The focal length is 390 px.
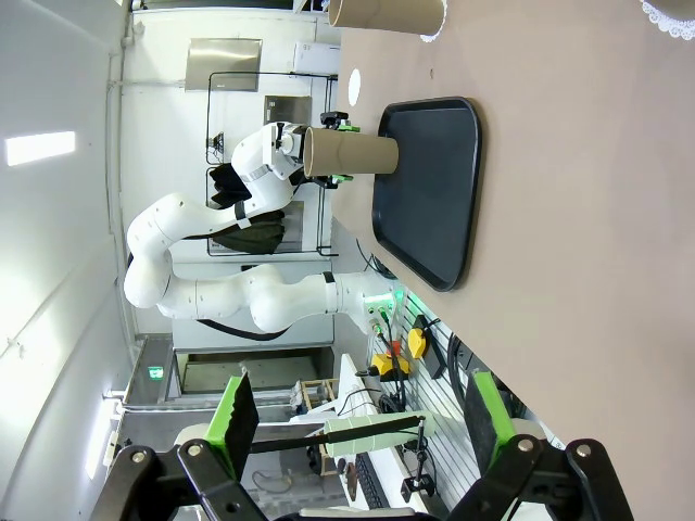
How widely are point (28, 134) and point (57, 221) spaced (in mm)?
775

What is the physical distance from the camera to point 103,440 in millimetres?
2979

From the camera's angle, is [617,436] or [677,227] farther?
[617,436]

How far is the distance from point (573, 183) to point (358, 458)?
3.747 feet

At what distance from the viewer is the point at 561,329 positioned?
328 millimetres

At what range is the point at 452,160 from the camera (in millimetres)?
503

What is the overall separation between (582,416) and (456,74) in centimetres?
44.4

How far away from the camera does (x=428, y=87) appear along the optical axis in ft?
1.83

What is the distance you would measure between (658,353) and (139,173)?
15.047 ft

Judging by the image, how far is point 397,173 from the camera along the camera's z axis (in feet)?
2.24

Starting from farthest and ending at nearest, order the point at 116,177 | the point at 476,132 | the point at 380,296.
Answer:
the point at 116,177, the point at 380,296, the point at 476,132

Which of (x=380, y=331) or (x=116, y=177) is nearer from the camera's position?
(x=380, y=331)

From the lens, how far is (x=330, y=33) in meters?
3.90

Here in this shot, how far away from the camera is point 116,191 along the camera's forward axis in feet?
11.98

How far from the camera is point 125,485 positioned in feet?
0.27

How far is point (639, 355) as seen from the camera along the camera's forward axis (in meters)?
0.24

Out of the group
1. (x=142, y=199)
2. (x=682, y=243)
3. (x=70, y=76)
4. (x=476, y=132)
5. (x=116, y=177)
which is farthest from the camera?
(x=142, y=199)

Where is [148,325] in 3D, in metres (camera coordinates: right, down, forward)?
(-2.511, 0.666, 4.453)

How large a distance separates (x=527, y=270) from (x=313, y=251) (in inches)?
167.13

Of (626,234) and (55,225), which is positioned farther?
(55,225)

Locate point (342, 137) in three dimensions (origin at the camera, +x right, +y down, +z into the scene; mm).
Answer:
(-11, -226, 636)

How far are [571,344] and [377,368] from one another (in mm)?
733

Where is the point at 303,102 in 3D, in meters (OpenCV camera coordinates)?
(-0.508, -1.873, 4.069)
